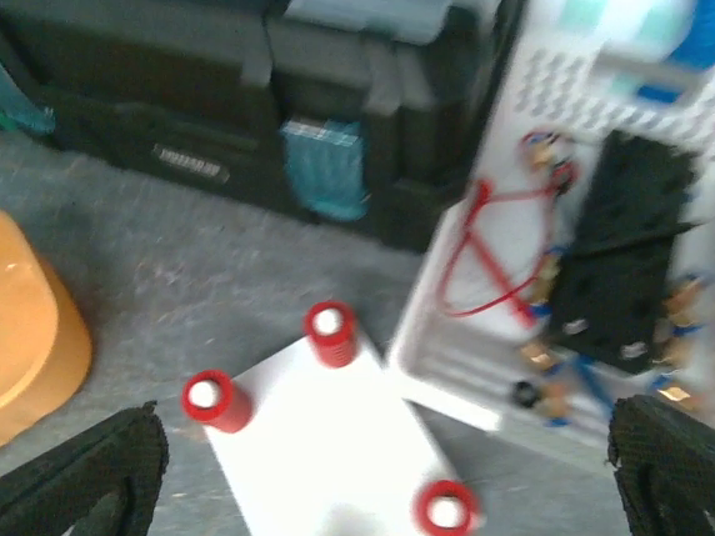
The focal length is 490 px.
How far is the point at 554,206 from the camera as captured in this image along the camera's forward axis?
0.389m

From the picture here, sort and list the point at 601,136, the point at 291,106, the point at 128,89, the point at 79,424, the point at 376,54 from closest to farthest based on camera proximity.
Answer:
the point at 376,54 → the point at 291,106 → the point at 128,89 → the point at 79,424 → the point at 601,136

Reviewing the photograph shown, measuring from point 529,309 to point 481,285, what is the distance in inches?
1.53

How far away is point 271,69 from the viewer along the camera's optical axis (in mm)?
241

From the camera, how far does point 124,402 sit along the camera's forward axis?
13.52 inches

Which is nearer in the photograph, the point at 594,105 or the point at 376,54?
the point at 376,54

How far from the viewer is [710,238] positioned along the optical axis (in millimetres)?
370

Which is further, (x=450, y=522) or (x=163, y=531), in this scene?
(x=163, y=531)

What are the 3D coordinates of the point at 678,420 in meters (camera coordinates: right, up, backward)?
(0.051, -0.024, -0.075)

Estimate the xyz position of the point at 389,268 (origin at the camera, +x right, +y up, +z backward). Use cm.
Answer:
(2.5, 0.0, -37.7)

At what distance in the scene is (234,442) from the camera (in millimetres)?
314

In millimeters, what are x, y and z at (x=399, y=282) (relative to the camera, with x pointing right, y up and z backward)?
(32, -11, -372)

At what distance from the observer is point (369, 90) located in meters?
0.236

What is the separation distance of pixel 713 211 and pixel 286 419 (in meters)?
0.367

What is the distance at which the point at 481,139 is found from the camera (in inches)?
11.28

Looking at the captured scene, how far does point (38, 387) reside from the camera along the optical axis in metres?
0.296

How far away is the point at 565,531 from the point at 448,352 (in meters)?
0.129

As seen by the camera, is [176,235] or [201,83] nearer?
[201,83]

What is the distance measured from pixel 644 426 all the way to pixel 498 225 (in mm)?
318

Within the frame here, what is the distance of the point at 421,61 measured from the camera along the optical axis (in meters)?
0.226

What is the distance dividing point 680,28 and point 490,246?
0.218 m

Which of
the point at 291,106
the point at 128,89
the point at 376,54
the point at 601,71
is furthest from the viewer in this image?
the point at 601,71

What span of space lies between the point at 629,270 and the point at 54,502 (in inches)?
14.02
